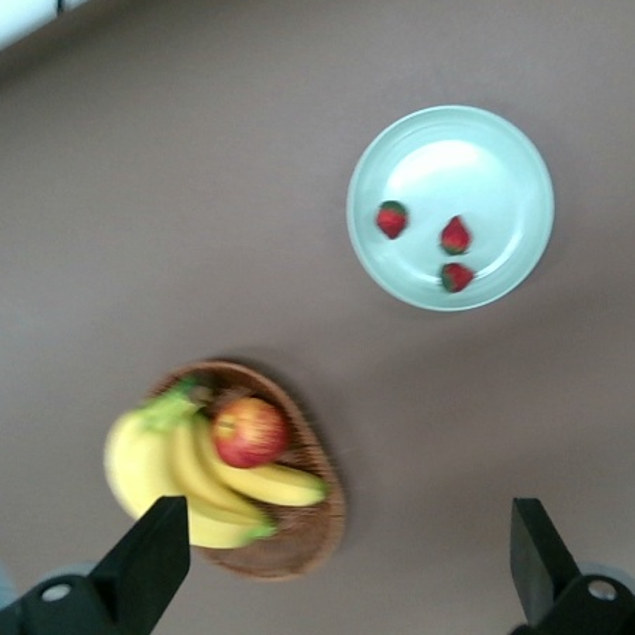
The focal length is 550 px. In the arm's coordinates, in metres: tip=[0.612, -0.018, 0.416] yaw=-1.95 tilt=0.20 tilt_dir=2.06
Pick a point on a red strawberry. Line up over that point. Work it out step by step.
Red strawberry: at (392, 215)
Going straight down, the gripper lands at: (428, 266)
Error right in the picture ≈ -0.034 m
Error up in the picture ≈ 0.054 m
Picture right, in the arm's axes = (cos(yaw), sin(yaw)) = (cos(-1.95), sin(-1.95)) = (-0.370, -0.929)
Picture up, in the arm's axes = (-sin(yaw), cos(yaw)) = (0.929, -0.370)
Move = error right × picture right + error up × picture up = -0.034 × (-0.370, -0.929) + 0.054 × (0.929, -0.370) = (0.063, 0.012) m
Target = tip + move = (0.612, -0.018) + (0.063, 0.012) = (0.675, -0.006) m
Length of the move = √(0.063² + 0.012²) = 0.064 m
Lined up to begin with (within 0.02 m)? 0.064 ≥ 0.02, so no
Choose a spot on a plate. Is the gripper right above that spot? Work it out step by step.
Plate: at (449, 161)
Going straight down, the gripper lands at: (428, 266)
Error right in the picture ≈ 0.021 m
Error up in the picture ≈ 0.105 m
Picture right, in the arm's axes = (cos(yaw), sin(yaw)) = (cos(-1.95), sin(-1.95)) = (-0.370, -0.929)
Picture up, in the arm's axes = (-sin(yaw), cos(yaw)) = (0.929, -0.370)
Move = error right × picture right + error up × picture up = 0.021 × (-0.370, -0.929) + 0.105 × (0.929, -0.370) = (0.090, -0.058) m
Target = tip + move = (0.612, -0.018) + (0.090, -0.058) = (0.702, -0.076) m
Length of the move = √(0.090² + (-0.058)²) = 0.107 m
Lined up (within 0.02 m)? 0.107 ≥ 0.02, so no
